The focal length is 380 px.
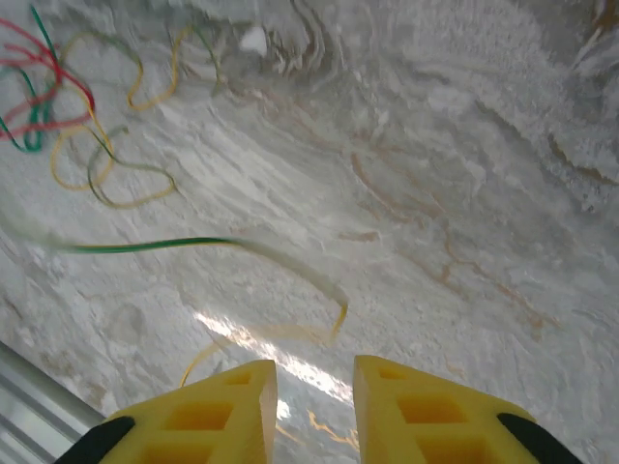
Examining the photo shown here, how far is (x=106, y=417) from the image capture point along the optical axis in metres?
0.277

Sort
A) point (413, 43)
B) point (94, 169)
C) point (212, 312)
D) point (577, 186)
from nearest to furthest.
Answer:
point (577, 186) → point (413, 43) → point (212, 312) → point (94, 169)

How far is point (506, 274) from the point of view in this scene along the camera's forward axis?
0.651 feet

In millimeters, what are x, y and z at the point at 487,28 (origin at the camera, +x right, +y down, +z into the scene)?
(98, -113, 206)

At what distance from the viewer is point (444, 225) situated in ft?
0.686

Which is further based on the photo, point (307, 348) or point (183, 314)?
point (183, 314)

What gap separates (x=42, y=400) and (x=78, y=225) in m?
0.141

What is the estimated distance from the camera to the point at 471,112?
207mm

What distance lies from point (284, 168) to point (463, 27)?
0.427 feet

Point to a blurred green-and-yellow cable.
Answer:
(193, 244)

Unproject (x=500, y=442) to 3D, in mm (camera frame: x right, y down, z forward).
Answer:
(28, 31, 56)

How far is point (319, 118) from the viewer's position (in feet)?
0.770

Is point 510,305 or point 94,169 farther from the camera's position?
point 94,169

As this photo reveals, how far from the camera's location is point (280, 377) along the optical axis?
0.236 meters

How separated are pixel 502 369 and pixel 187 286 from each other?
0.199 meters

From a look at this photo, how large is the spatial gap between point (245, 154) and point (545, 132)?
17.5 centimetres

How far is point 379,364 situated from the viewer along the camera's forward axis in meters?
0.085

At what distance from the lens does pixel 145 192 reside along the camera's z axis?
274 mm
